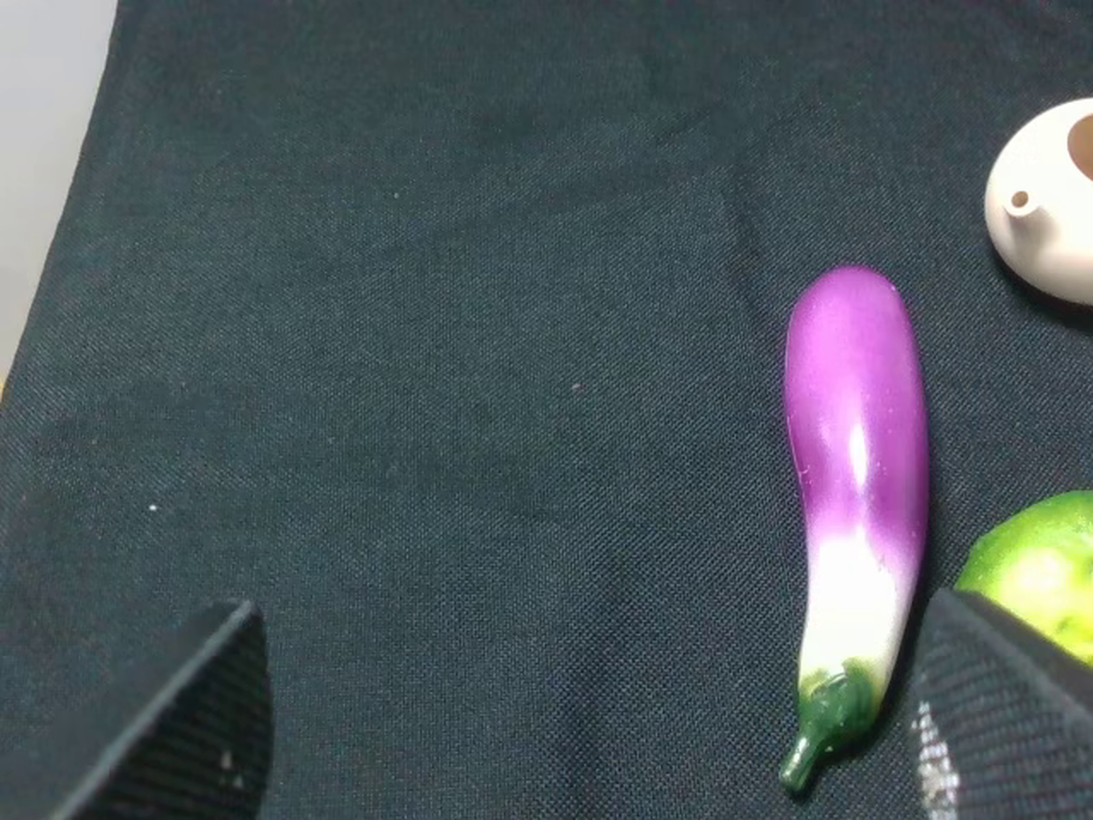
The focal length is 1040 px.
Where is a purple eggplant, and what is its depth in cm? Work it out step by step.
Position in the image: (856, 402)
Edge pixels: (853, 741), (857, 269)
Size in pixels = √((857 - 853)² + (741 - 269)²) = 472 px
Actual size ≈ 17.8 cm
Distance from the camera = focal length · actual size / size in pixels = 1040 · 17.8 / 472 = 39.2 cm
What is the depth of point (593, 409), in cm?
41.6
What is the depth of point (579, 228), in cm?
46.6
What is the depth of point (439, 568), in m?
0.382
